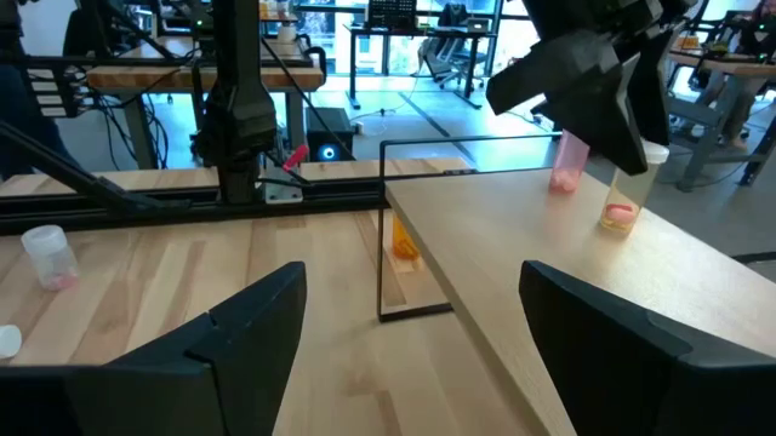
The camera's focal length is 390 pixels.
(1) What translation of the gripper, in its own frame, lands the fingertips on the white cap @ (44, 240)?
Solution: Left by 342 millimetres, down by 101 millimetres and forward by 246 millimetres
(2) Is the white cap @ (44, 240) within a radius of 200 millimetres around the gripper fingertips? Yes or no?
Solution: No
